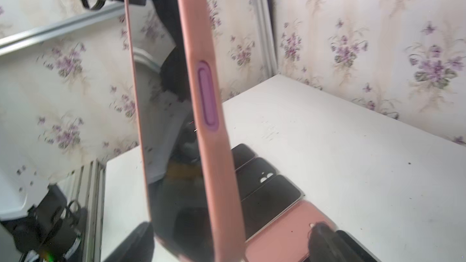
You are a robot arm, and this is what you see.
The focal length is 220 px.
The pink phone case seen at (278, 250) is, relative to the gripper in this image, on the right.
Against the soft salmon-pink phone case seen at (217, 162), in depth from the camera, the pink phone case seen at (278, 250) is farther.
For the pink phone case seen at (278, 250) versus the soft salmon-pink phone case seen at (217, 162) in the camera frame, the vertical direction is down.
